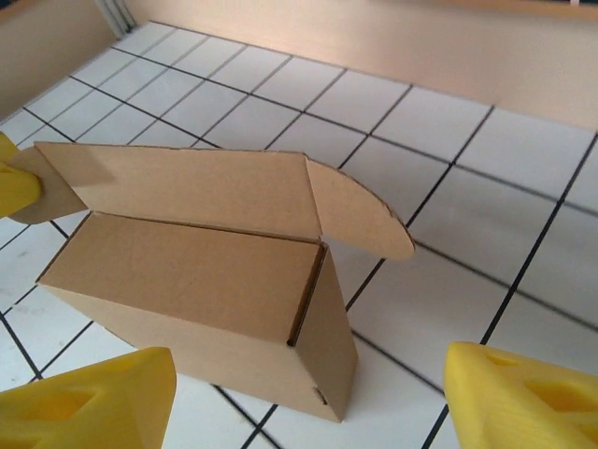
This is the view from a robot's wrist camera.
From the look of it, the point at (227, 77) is 22.2 inches from the camera.
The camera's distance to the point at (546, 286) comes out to 11.2 inches.
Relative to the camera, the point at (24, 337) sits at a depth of 14.5 inches.
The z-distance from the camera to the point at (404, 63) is 17.4 inches.
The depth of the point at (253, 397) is 11.1 inches.
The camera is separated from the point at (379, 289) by 12.4 inches.
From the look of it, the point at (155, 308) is 6.7 inches from the camera.
